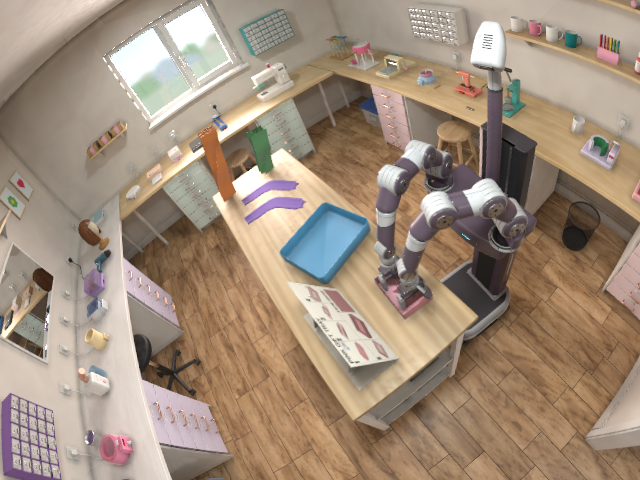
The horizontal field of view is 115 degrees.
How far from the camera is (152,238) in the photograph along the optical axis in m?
3.60

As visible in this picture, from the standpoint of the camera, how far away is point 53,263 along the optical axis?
2.09 meters

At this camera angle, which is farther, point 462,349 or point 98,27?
point 98,27

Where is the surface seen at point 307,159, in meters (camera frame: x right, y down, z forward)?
(-0.139, -0.898, 3.485)

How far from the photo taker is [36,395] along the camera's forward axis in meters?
1.18

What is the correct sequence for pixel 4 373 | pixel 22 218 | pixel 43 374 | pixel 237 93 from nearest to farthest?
pixel 4 373
pixel 43 374
pixel 22 218
pixel 237 93

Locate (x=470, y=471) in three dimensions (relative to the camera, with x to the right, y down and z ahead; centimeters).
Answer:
(84.3, 129.7, 132.0)

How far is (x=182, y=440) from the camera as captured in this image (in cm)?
145.0

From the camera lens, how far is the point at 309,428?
179.1cm

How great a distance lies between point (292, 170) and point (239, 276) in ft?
3.90

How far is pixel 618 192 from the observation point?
1.17m

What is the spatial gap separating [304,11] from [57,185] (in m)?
3.32

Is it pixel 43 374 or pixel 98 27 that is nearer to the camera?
pixel 43 374

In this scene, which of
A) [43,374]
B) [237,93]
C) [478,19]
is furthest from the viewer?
[237,93]

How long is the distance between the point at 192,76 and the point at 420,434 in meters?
3.67

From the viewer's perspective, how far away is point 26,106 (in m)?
1.96

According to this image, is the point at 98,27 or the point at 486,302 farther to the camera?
the point at 98,27

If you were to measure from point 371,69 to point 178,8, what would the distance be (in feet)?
6.70

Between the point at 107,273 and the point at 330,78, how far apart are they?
3.29 m

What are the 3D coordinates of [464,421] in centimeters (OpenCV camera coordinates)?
(83.8, 105.3, 151.5)

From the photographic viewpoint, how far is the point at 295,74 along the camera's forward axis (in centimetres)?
325.4

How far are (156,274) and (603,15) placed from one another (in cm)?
437.1

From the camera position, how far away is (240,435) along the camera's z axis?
187.9cm
